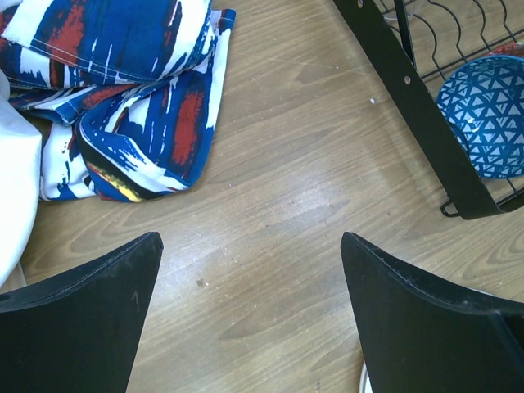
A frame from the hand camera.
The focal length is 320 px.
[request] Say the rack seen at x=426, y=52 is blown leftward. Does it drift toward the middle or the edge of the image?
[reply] the middle
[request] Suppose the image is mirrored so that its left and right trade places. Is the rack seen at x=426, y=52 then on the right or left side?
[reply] left
